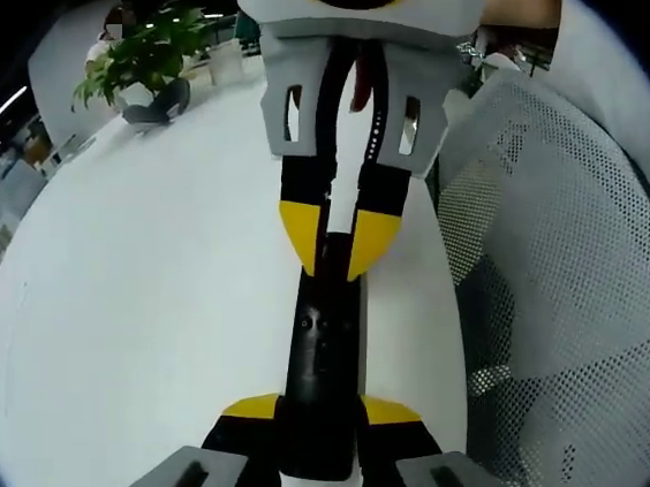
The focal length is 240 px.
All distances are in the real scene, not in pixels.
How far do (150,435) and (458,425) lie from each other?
0.649ft

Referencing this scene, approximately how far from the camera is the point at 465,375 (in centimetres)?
11.9

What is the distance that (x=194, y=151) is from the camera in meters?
0.290

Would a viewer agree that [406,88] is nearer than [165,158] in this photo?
Yes

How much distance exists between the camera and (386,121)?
9.8cm

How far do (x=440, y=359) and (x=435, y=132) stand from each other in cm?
12.8

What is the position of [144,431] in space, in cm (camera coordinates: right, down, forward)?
(-12.2, 11.8, 9.0)

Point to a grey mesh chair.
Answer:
(564, 280)

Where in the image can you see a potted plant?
(149, 54)

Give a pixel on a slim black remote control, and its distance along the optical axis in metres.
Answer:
(319, 347), 0.126 metres

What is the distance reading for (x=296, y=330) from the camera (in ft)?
0.441

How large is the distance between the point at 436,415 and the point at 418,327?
5.8cm

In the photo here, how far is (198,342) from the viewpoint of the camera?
0.438 ft

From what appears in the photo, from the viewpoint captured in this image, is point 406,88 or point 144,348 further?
point 144,348

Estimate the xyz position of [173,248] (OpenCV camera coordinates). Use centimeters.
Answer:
(-13.1, 0.0, 18.2)

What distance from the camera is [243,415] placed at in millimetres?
73

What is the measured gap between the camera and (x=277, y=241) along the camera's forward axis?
0.603 ft

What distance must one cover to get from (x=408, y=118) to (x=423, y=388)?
0.146 m

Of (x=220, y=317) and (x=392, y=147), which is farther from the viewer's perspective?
(x=220, y=317)

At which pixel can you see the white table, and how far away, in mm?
[149, 302], 151 mm

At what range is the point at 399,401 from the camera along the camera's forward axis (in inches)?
4.41
